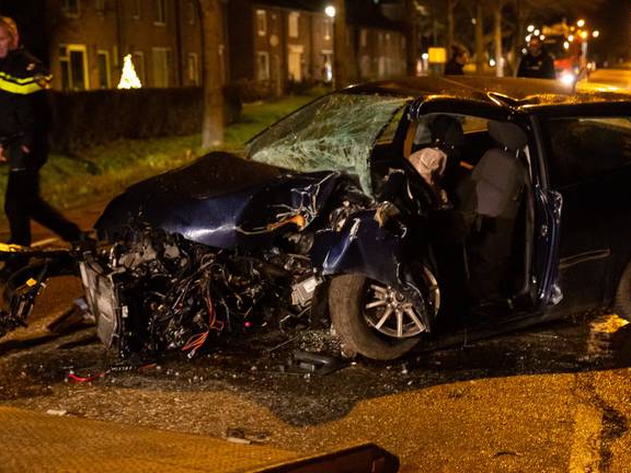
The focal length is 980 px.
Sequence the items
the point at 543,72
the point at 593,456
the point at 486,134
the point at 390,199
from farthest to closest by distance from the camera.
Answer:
the point at 543,72, the point at 486,134, the point at 390,199, the point at 593,456

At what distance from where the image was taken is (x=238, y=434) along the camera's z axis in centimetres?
477

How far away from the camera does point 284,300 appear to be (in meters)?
5.75

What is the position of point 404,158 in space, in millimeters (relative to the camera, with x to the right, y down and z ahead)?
(564, -495, 6187)

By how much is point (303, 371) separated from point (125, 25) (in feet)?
116

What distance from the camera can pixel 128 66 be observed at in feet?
77.3

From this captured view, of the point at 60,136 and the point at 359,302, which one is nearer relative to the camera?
the point at 359,302

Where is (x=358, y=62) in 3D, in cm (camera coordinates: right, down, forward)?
(309, -1237, 6987)

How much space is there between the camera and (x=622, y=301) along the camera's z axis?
21.0 ft

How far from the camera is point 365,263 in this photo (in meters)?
5.38

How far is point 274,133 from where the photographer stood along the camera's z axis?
6.90 m

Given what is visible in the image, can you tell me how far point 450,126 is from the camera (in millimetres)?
7072

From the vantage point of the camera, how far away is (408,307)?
5594 millimetres

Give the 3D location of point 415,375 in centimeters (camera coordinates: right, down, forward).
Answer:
(58, 80, 563)

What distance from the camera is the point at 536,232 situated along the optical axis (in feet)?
19.8

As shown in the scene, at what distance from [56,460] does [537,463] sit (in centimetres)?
211

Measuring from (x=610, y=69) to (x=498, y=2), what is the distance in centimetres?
2623

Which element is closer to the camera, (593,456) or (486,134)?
(593,456)

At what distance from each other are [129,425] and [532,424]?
200 centimetres

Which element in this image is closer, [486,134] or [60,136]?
[486,134]

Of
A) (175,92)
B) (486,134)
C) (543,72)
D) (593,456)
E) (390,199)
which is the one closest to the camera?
(593,456)

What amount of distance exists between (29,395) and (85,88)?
1291 inches

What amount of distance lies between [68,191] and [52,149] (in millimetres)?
5431
